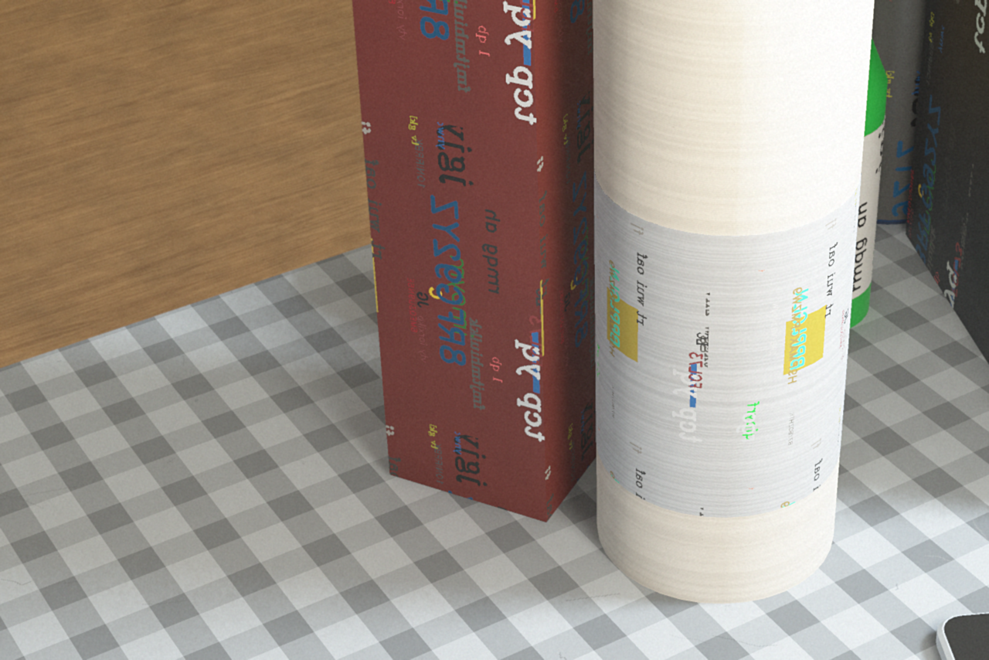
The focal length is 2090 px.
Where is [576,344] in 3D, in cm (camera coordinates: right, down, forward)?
(3.0, 0.5, 77.0)

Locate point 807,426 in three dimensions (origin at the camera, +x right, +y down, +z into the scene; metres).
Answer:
(0.107, 0.033, 0.714)

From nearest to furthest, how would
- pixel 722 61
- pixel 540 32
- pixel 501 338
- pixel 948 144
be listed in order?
pixel 722 61, pixel 540 32, pixel 501 338, pixel 948 144

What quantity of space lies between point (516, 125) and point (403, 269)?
0.084 meters

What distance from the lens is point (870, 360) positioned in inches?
34.12

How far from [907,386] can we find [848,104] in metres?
0.227

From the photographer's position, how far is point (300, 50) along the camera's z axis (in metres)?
2.561

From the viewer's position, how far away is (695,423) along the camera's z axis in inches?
27.72

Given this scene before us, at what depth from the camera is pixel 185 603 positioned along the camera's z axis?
2.485 ft

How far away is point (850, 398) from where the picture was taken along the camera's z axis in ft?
2.775

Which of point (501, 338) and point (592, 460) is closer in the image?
point (501, 338)

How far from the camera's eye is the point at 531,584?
2.493ft

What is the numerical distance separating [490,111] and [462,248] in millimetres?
59

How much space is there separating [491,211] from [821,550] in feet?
0.573

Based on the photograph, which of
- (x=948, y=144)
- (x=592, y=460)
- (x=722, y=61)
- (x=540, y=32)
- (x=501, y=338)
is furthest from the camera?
(x=948, y=144)

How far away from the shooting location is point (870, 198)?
85.5cm

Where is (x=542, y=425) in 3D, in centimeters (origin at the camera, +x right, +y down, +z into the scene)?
(1.7, 3.5, 76.1)

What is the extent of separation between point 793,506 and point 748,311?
9.0 centimetres

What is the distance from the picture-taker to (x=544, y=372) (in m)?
0.749

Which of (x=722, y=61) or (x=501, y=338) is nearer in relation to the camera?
(x=722, y=61)

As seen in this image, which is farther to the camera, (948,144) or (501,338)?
(948,144)

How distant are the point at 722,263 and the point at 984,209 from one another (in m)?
0.218

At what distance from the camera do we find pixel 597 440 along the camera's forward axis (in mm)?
756
